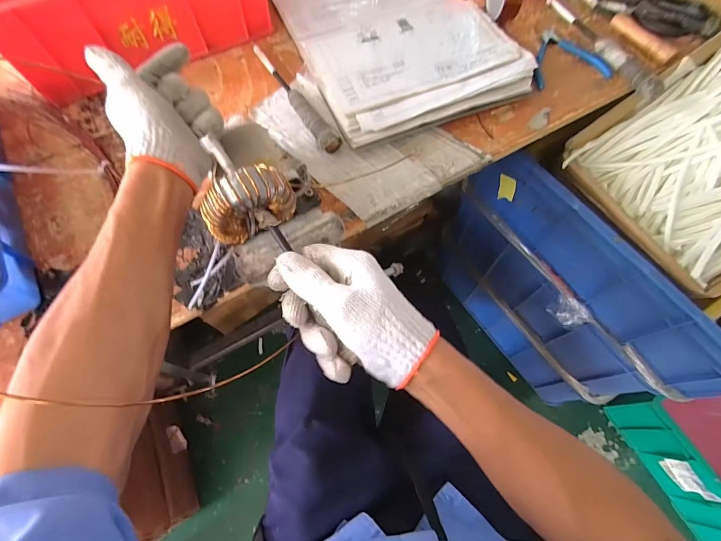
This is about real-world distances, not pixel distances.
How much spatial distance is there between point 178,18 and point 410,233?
757 millimetres

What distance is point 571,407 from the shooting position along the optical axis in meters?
1.063

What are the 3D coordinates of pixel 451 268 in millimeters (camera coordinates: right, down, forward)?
(288, -7, 1154)

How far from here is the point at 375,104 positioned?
52.9 centimetres

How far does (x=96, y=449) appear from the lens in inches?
9.23

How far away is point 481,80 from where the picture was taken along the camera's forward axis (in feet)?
1.803

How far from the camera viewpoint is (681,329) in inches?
21.81

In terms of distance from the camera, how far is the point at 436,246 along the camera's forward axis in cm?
121.6

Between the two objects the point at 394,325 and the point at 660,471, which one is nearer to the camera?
the point at 394,325

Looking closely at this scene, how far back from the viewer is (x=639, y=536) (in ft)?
0.844

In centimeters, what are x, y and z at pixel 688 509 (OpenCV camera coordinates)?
(82.6, 60.2, 92.1)

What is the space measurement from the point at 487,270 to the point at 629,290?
390 millimetres

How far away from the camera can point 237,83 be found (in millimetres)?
597

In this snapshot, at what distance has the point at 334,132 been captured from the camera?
51.7 centimetres

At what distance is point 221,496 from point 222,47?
1.098 m

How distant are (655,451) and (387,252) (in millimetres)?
880

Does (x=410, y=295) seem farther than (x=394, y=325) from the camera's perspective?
Yes

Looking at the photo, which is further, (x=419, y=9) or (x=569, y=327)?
(x=569, y=327)

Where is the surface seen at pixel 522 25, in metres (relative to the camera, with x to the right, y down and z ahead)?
(0.286, -0.432, 0.645)

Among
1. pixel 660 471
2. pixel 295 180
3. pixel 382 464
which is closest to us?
pixel 295 180

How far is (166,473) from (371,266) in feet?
3.030

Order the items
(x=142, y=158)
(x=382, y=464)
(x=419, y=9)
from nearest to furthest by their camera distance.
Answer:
(x=142, y=158)
(x=382, y=464)
(x=419, y=9)

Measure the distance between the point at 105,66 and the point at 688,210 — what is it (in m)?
0.824
